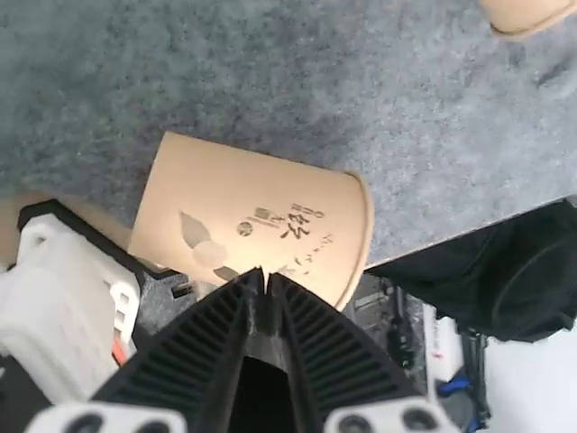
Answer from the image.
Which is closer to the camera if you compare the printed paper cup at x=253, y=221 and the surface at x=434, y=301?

The printed paper cup at x=253, y=221

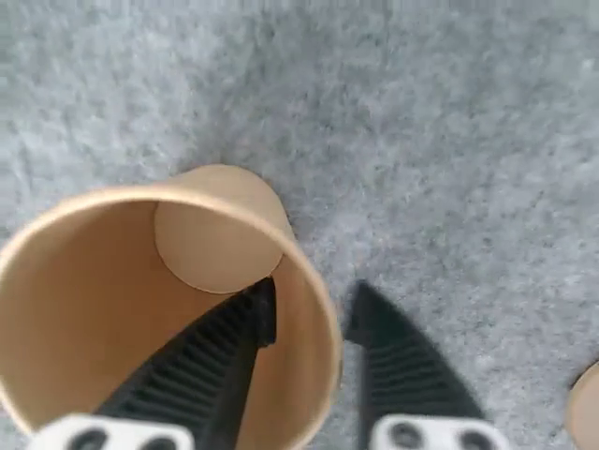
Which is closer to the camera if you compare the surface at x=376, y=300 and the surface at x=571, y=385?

The surface at x=376, y=300

